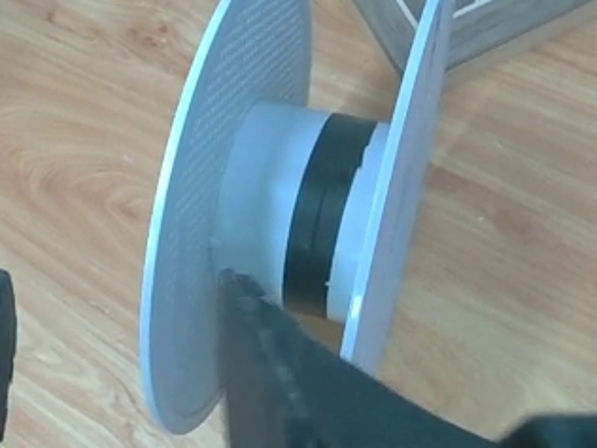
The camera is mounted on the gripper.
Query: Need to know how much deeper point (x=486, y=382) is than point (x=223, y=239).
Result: 10.4 cm
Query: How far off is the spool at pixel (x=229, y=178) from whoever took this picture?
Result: 30.0 cm
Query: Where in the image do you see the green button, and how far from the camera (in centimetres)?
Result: not found
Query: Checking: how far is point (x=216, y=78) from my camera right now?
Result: 26.6 cm
